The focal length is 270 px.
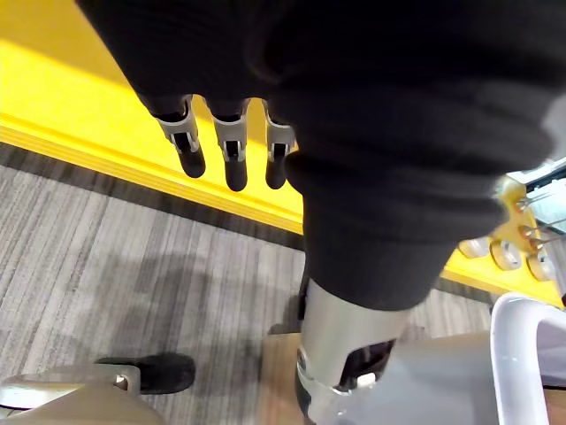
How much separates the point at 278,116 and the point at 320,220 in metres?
0.032

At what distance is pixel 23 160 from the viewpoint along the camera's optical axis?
21.24 inches

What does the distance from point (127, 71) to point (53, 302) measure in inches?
23.83

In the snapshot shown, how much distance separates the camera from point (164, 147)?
45.0 cm

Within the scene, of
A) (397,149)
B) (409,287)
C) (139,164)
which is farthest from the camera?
(139,164)

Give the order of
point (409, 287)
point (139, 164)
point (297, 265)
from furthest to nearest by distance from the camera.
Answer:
1. point (297, 265)
2. point (139, 164)
3. point (409, 287)

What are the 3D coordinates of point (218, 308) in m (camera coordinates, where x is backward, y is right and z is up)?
(-0.613, -0.158, -0.201)

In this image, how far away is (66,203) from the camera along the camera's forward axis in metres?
0.555

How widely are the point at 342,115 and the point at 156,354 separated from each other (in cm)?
62.3

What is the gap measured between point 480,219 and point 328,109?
4.8 cm

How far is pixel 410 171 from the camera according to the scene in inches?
2.46

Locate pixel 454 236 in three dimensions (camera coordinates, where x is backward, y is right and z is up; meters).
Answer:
(-0.069, 0.043, -0.004)

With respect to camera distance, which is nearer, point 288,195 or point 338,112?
point 338,112

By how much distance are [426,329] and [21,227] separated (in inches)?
41.61

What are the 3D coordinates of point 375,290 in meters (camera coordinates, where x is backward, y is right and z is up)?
(-0.083, 0.027, -0.022)

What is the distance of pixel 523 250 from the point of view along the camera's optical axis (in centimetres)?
81.6

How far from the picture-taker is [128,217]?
1.953 feet

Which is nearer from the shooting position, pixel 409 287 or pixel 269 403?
pixel 409 287

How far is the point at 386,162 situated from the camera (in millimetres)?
63

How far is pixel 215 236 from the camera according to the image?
25.88 inches

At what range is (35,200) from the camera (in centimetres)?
53.3

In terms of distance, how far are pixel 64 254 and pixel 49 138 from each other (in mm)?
252
